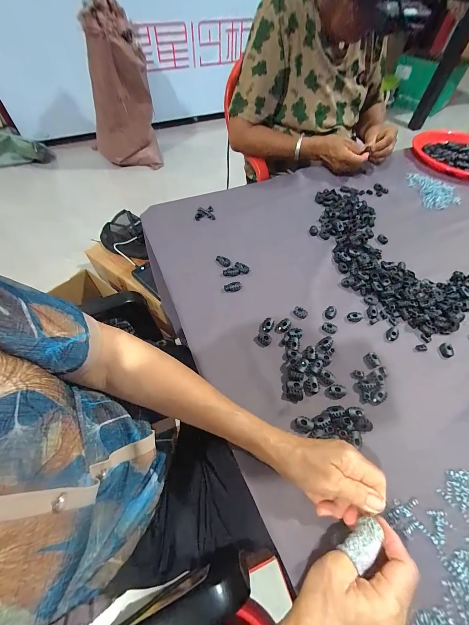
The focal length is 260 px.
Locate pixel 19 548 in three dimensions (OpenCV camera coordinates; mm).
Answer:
(-141, 154, 172)

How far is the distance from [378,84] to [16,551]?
116.0cm

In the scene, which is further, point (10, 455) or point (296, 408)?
point (296, 408)

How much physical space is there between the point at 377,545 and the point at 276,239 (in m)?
0.527

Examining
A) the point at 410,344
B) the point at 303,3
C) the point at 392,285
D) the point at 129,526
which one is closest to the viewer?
the point at 129,526

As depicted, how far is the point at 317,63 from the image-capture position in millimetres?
639

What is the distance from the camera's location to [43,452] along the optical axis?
0.200 meters

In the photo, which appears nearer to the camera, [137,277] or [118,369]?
[118,369]

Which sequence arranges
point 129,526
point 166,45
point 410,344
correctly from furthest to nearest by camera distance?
point 166,45 → point 410,344 → point 129,526

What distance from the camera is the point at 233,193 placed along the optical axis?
24.62 inches

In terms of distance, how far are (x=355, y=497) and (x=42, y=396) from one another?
29.3cm

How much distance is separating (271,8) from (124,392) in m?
0.812

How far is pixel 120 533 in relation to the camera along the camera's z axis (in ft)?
0.867

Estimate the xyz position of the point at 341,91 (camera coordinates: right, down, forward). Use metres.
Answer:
(0.282, -0.581, 0.691)

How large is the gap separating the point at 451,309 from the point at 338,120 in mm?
618

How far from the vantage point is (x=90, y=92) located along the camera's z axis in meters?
1.704

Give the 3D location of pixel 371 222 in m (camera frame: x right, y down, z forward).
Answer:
(0.300, -0.198, 0.576)

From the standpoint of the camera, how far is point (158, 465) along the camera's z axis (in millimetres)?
319

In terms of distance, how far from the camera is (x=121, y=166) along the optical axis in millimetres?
1890

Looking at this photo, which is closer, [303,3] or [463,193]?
[303,3]

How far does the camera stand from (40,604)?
176 millimetres

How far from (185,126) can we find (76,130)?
0.882 m

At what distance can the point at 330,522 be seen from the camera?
0.281 m
